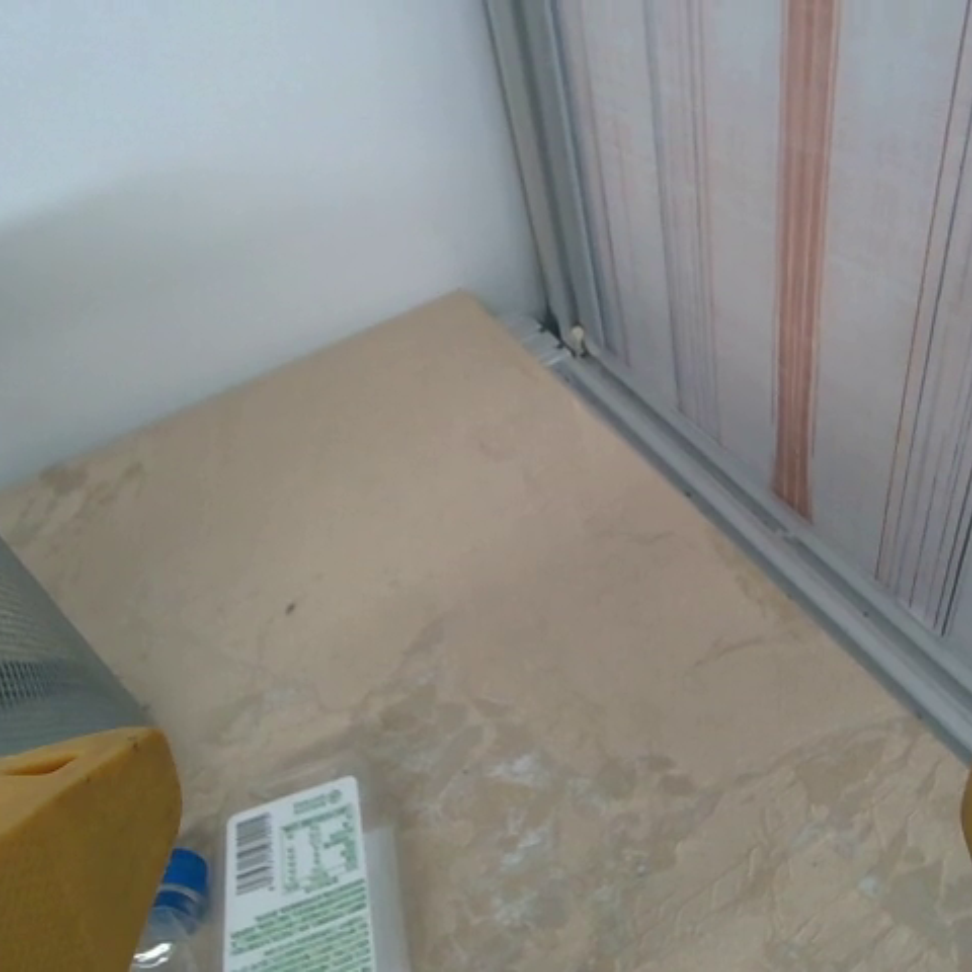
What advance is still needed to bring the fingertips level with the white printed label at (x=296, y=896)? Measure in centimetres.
The gripper's remaining advance to be level with the white printed label at (x=296, y=896) is 11.7 centimetres.
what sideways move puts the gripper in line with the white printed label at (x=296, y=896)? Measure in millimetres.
The arm's lateral step to align the jaws with the white printed label at (x=296, y=896) is 98 millimetres left.
